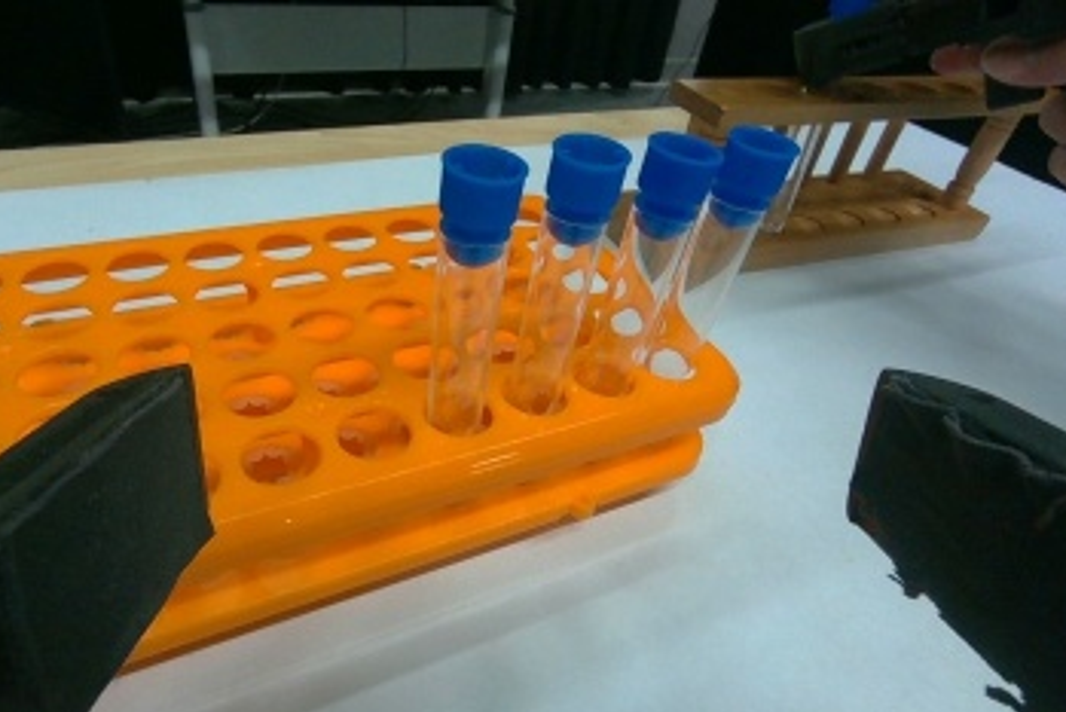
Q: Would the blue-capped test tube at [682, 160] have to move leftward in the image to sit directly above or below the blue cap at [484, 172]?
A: Yes
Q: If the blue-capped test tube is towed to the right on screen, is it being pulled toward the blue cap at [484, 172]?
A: No
